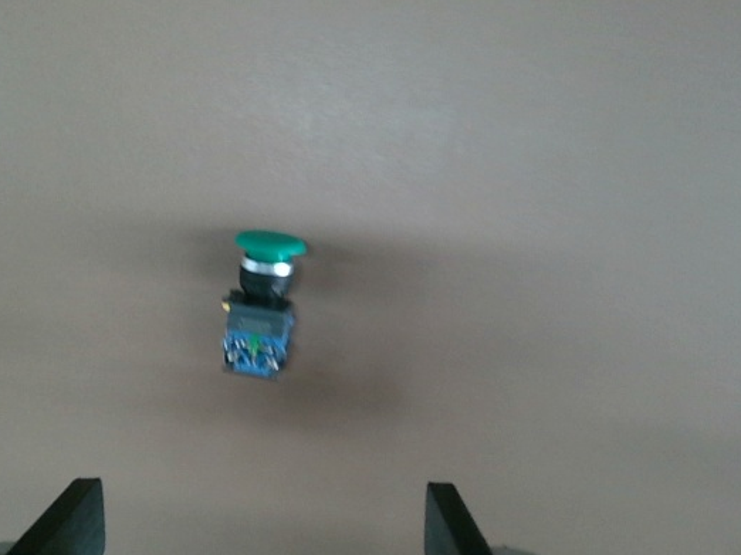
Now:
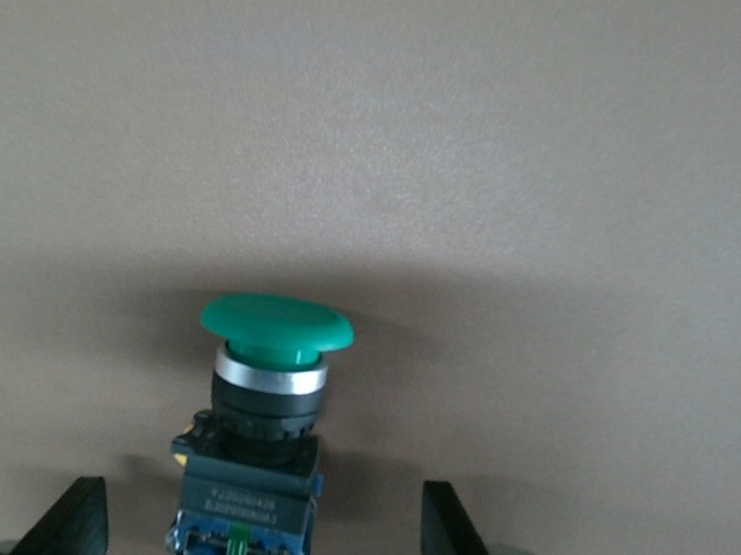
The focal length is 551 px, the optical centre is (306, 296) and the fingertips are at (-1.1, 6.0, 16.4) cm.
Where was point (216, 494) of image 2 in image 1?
[243, 321]
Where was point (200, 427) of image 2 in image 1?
[234, 294]
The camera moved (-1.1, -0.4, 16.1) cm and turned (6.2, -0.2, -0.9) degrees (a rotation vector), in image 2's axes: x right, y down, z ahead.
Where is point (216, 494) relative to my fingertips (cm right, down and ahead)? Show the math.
Same point in image 1: (243, 321)
Lens distortion: small
Without the rotation = (243, 321) rotated by (-6.2, 0.2, 0.9) degrees = (243, 380)
Shift in y = 380 - 494 = -114 px
Pixels from centre = 380 - 296 = 84 px
Depth = (focal length · move down - pixels from centre · move ahead) / shift = (551 · (-0.4) - 84 · 16.1) / (-114) = (-220.4 - 1352.4) / (-114) = -1572.8 / (-114) = 13.8 cm
Right of the camera = (x - centre x) · depth / focal length = (216 - 306) · 13.8 / 551 = -2.3 cm
Down from the camera = (y - centre y) · depth / focal length = (494 - 296) · 13.8 / 551 = 5.0 cm
Offset = (right, down, depth) - fingertips = (-2.3, 5.0, 13.8) - (-1.1, 6.0, 16.4) = (-1.2, -1.0, -2.6) cm
Would closing now pinch that exact spot? maybe
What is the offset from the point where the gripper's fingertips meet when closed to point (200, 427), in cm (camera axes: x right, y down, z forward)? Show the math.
Same point in image 1: (234, 294)
Lens distortion: small
Without the rotation = (234, 294) rotated by (-6.2, 0.2, 0.9) degrees = (235, 353)
Shift in y = 353 - 427 = -74 px
Pixels from centre = 353 - 296 = 57 px
Depth = (focal length · move down - pixels from centre · move ahead) / shift = (551 · (-0.4) - 57 · 16.1) / (-74) = (-220.4 - 917.7) / (-74) = -1138.1 / (-74) = 15.4 cm
Right of the camera = (x - centre x) · depth / focal length = (200 - 306) · 15.4 / 551 = -3.0 cm
Down from the camera = (y - centre y) · depth / focal length = (427 - 296) · 15.4 / 551 = 3.7 cm
Offset = (right, down, depth) - fingertips = (-3.0, 3.7, 15.4) - (-1.1, 6.0, 16.4) = (-1.9, -2.3, -1.0) cm
Would closing now pinch that exact spot? no
